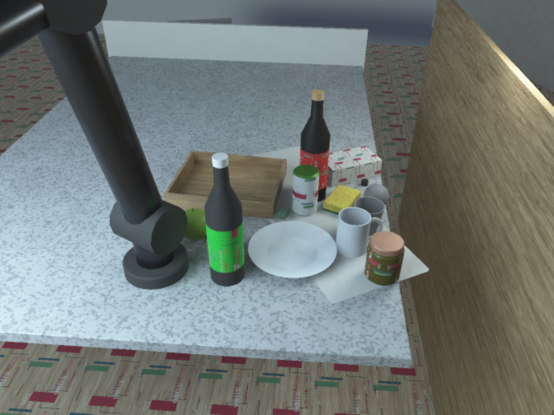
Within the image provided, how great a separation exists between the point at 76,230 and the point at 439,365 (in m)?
1.31

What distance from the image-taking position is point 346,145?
1.63m

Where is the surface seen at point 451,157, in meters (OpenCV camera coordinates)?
(0.624, -0.178, 1.768)

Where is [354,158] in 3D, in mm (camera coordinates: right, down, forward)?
(226, -142, 1440)

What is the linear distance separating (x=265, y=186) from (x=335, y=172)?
20.4 centimetres

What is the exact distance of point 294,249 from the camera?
118.3 centimetres

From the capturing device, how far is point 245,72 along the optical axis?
7.151 ft

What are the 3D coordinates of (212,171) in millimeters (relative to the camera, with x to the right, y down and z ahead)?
(-191, -106, 1476)

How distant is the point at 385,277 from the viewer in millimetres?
1068

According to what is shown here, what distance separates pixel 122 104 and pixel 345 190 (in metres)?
0.69

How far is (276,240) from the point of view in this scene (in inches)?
47.68

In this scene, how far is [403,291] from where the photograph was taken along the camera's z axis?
230.3 cm

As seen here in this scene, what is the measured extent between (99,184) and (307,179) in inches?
23.87

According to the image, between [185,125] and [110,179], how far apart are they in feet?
2.78

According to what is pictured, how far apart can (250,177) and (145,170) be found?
541mm

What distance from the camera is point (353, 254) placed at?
1158 millimetres

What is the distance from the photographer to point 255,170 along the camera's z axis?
1486mm

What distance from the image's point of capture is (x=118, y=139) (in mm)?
859
